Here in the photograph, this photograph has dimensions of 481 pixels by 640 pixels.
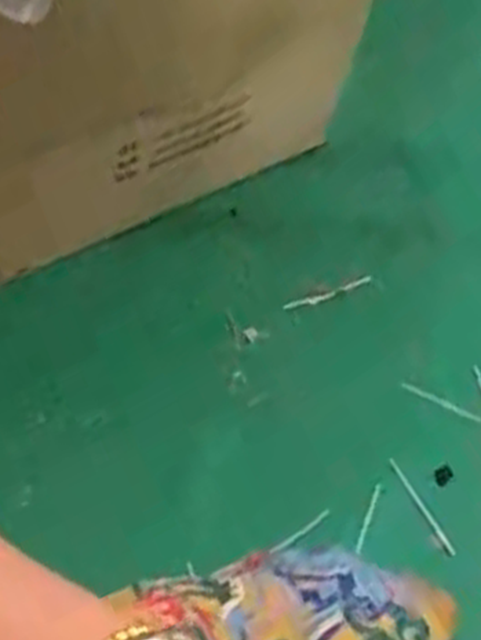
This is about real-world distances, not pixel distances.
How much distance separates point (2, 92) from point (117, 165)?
18.5 cm

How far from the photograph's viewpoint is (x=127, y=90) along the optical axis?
3.290ft

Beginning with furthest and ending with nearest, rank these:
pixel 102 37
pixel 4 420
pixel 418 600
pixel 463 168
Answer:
1. pixel 463 168
2. pixel 4 420
3. pixel 102 37
4. pixel 418 600

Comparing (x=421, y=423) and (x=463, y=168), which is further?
(x=463, y=168)

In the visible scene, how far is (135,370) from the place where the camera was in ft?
3.774

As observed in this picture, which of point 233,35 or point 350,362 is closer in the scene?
point 233,35

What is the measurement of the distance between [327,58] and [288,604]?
2.412 feet

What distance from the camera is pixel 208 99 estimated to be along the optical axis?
1064 mm

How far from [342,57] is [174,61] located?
0.240 metres

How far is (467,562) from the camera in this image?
112.6cm

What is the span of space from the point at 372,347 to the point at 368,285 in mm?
84

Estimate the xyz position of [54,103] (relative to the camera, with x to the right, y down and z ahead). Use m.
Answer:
(-0.181, -0.212, 0.971)

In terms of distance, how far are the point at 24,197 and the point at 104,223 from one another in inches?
5.07

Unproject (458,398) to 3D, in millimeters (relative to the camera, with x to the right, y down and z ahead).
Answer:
(248, 89, 1209)

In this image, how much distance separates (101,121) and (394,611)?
621 mm

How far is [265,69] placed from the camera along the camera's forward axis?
1.081 m

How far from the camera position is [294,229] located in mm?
1246

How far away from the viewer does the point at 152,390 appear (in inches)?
45.09

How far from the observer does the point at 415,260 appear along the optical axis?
1299 mm

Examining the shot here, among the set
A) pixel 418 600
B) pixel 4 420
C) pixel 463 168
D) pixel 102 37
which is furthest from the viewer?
pixel 463 168

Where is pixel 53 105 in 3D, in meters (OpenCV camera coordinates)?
(-0.183, -0.211, 0.974)

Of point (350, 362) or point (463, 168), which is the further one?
point (463, 168)

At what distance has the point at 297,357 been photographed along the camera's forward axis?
1.183 meters
